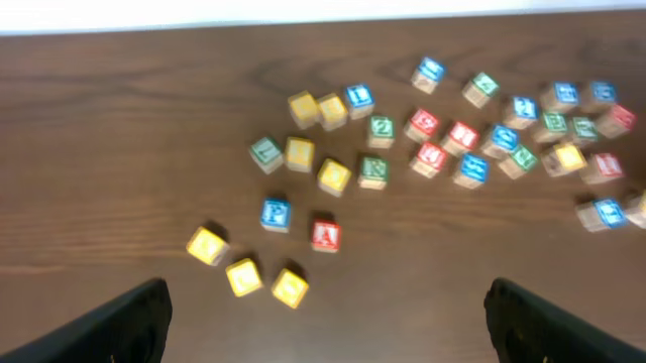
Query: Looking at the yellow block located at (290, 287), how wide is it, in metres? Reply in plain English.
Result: I'd put it at 0.035 m.
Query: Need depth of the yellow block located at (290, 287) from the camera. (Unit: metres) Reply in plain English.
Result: About 0.365 m from the camera.
